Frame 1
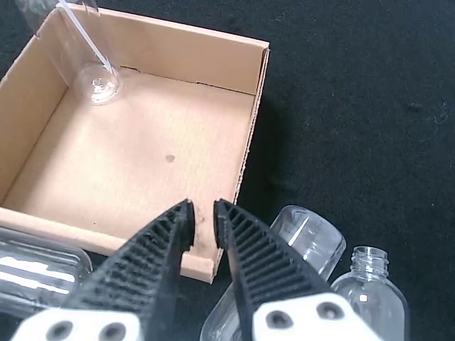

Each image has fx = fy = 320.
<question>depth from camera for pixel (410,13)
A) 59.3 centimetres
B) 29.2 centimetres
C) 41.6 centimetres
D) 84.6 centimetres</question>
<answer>B</answer>
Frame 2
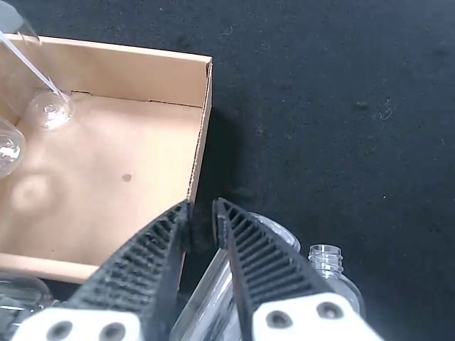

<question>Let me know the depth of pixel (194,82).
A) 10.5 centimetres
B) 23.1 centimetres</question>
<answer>B</answer>
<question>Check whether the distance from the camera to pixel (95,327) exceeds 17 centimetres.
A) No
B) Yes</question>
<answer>A</answer>
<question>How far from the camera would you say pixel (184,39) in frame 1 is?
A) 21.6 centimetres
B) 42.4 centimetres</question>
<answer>A</answer>
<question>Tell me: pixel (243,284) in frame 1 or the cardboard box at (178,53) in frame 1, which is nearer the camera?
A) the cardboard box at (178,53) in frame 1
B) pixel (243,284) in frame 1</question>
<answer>B</answer>
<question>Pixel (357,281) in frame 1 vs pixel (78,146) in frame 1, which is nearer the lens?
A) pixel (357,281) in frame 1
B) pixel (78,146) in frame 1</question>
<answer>A</answer>
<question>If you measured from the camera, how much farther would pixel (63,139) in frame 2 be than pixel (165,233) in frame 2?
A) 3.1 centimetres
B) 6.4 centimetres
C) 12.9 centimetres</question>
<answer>C</answer>
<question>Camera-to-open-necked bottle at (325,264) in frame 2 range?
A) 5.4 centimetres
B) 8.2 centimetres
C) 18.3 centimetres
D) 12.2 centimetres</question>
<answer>C</answer>
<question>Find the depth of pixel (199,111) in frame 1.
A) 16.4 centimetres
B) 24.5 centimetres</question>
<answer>B</answer>
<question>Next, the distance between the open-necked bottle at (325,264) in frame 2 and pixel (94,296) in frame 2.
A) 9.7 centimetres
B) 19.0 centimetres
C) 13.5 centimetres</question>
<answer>C</answer>
